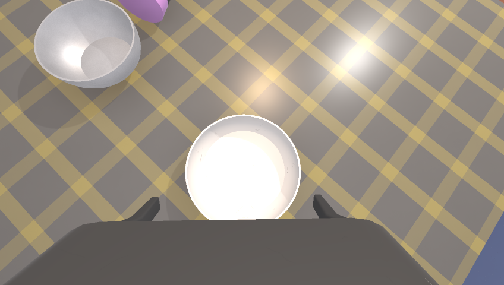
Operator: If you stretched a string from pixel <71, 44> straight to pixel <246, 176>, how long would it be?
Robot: 224 mm
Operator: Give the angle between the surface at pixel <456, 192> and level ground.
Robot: 0 degrees
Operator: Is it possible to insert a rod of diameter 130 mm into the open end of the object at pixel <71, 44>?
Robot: No
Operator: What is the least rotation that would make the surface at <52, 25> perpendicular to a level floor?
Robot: 4 degrees
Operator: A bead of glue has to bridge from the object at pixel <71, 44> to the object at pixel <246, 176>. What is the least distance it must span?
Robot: 92 mm
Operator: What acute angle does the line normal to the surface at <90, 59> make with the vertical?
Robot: 0 degrees
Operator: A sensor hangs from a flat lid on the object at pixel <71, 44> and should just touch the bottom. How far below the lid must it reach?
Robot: 32 mm
